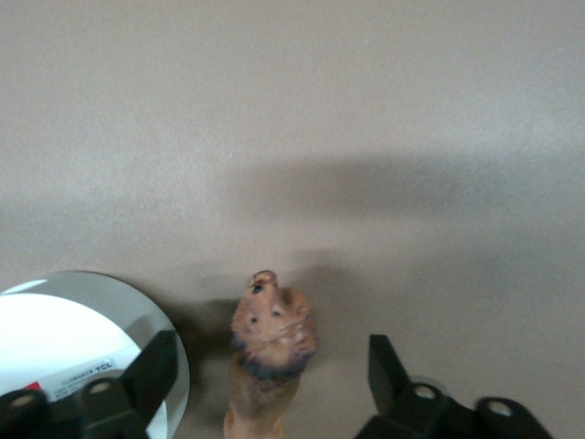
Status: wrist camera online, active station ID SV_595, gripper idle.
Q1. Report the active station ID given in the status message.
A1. SV_595

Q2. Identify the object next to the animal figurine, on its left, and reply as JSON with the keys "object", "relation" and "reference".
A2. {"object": "white round disc", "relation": "next to, on the left of", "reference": "animal figurine"}

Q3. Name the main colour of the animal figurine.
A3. Orange-brown

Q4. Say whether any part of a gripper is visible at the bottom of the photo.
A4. Yes, parts of a gripper are visible at the bottom.

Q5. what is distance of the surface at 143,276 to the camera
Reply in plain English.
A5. I'd say 18.6cm.

